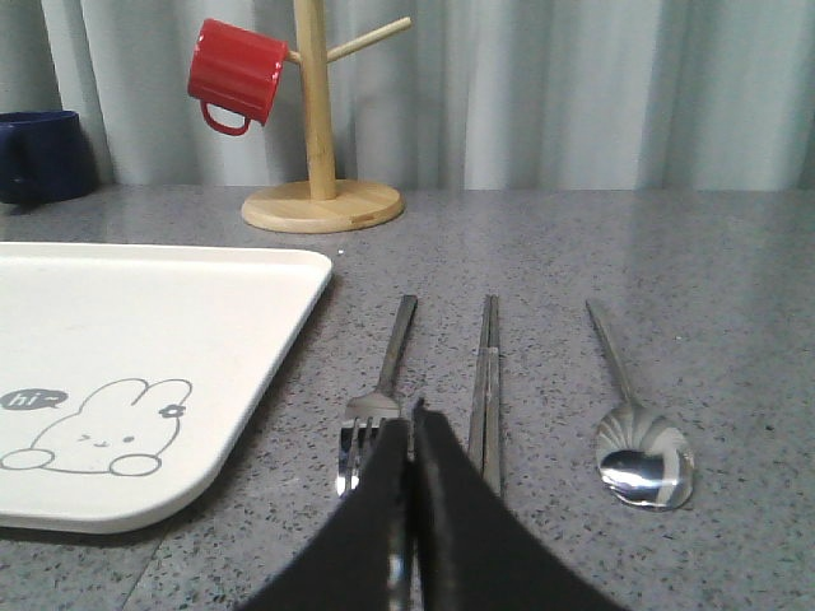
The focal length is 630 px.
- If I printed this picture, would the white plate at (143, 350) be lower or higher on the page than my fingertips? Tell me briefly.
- The white plate at (143, 350) is higher in the picture.
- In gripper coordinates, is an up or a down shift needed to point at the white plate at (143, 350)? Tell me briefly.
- Move down.
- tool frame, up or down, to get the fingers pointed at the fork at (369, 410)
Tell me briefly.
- Shift down.
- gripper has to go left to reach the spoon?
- no
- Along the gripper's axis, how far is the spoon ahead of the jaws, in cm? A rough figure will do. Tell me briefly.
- That'd be 12 centimetres.
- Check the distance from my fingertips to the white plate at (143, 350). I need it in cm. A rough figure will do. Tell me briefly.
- The gap is 27 centimetres.
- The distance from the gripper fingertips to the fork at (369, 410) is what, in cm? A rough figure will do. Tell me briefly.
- Distance is 15 centimetres.
